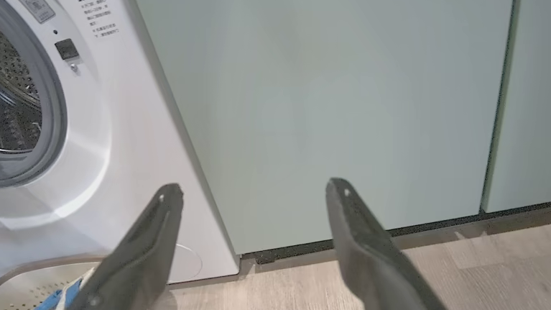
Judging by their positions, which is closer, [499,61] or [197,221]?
[499,61]

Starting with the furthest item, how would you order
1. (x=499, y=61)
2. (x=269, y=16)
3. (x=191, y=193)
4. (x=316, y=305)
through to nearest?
(x=316, y=305), (x=191, y=193), (x=499, y=61), (x=269, y=16)

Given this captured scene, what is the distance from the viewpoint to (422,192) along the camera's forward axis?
0.564 metres

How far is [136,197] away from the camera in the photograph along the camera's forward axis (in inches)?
21.02

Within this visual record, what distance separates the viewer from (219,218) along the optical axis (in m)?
0.582

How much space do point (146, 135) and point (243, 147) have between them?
0.434 ft

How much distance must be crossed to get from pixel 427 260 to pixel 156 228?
0.663 m

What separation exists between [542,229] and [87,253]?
0.820 metres

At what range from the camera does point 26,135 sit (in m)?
0.512

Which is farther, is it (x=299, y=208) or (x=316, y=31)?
(x=299, y=208)

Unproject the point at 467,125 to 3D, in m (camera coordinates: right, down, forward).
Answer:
(0.264, -0.040, 0.495)

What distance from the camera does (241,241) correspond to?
60.3 cm

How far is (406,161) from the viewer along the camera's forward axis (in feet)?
1.727

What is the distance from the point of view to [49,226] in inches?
22.14

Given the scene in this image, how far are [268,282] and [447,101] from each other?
0.438 m

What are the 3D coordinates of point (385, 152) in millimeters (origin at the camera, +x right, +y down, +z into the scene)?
(157, -3, 514)

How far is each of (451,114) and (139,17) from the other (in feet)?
1.361

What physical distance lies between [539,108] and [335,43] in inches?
11.90

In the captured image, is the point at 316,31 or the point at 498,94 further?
the point at 498,94

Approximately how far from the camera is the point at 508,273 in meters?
0.600

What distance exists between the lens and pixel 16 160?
1.713ft

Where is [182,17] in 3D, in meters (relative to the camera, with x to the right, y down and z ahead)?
(-0.104, -0.153, 0.384)

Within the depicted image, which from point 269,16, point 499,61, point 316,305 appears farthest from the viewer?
point 316,305
